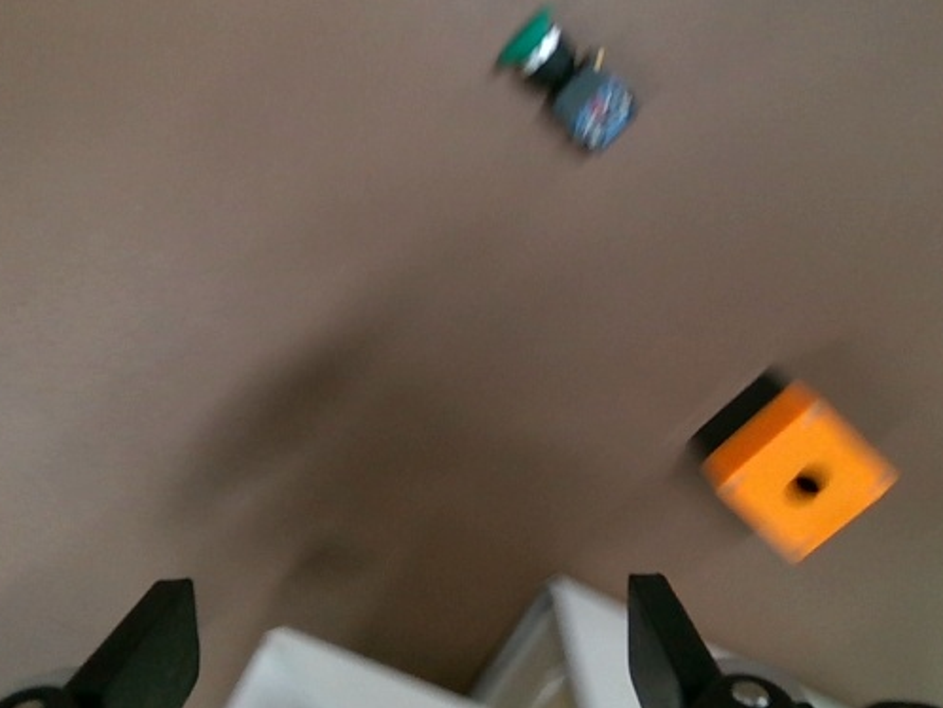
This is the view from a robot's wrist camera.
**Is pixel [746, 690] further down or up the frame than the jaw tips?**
Down

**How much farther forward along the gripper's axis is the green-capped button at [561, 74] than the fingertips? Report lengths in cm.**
26.2 centimetres

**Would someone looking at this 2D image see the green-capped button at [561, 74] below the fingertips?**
No

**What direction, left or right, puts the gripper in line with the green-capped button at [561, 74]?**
Right

